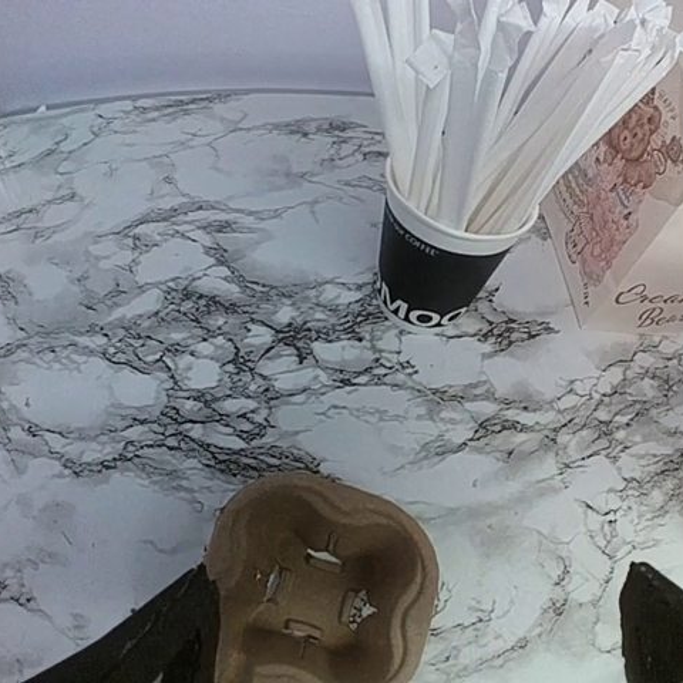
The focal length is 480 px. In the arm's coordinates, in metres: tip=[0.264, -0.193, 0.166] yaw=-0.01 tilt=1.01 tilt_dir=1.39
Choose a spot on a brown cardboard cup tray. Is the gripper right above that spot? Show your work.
Brown cardboard cup tray: at (323, 584)
Spot straight below the gripper: (345, 611)
Gap right in the picture ≈ -0.012 m
Gap up in the picture ≈ 0.014 m
Picture right, in the arm's axes = (cos(yaw), sin(yaw)) = (cos(-0.01), sin(-0.01)) = (1.000, -0.010)
Picture up, in the arm's axes = (-sin(yaw), cos(yaw)) = (0.010, 1.000)
Move = gap right * picture right + gap up * picture up = -0.012 * (1.000, -0.010) + 0.014 * (0.010, 1.000) = (-0.012, 0.014) m
Goal = tip + move = (0.264, -0.193) + (-0.012, 0.014) = (0.252, -0.179) m
Distance to move = sqrt((-0.012)^2 + 0.014^2) = 0.018 m
Lined up (within 0.02 m)? 0.018 < 0.02, so yes
